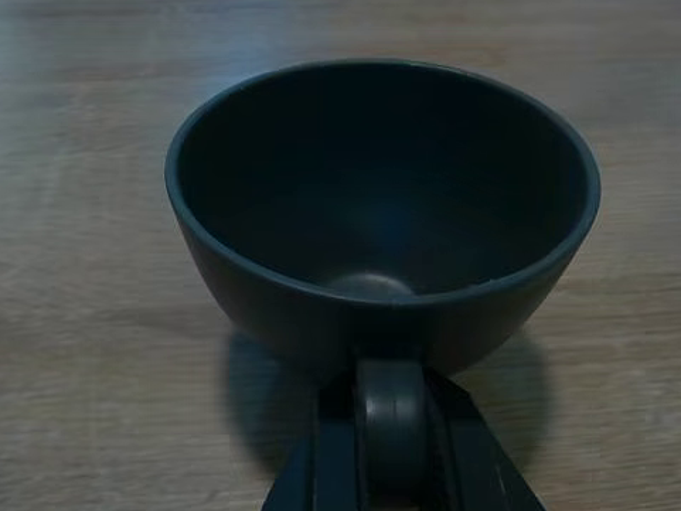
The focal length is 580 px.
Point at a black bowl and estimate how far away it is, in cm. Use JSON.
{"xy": [378, 207], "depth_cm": 17.0}
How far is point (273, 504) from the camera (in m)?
0.07
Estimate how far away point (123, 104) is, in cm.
27.8
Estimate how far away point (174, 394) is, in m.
0.17
